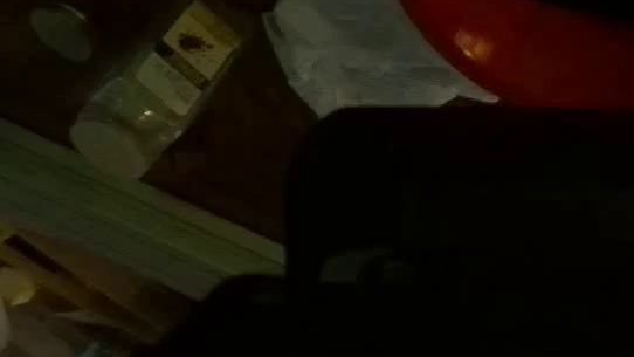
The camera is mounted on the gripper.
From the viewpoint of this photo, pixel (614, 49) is 32.4 centimeters away.
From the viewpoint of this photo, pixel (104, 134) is 40.2 centimeters away.
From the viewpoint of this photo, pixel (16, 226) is 73.2 centimeters away.
